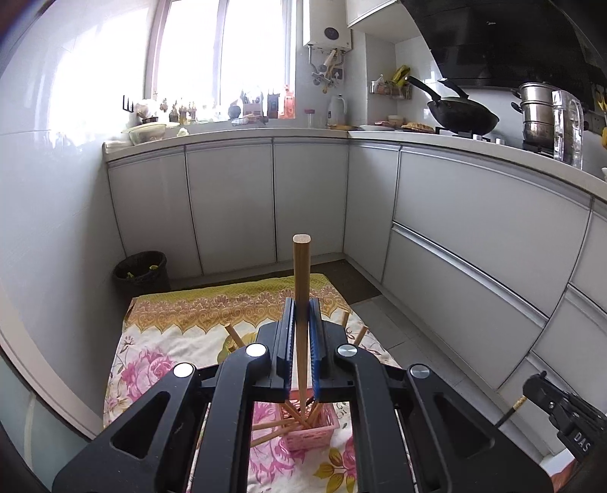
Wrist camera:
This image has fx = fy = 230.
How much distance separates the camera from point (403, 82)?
45.5 inches

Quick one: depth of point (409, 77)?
22.9 inches

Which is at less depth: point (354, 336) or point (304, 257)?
Point (304, 257)

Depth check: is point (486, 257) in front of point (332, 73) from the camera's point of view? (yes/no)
Yes

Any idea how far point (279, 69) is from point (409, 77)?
47.5 inches

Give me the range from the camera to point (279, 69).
53.5 inches

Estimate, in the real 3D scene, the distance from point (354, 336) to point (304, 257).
18.2 inches

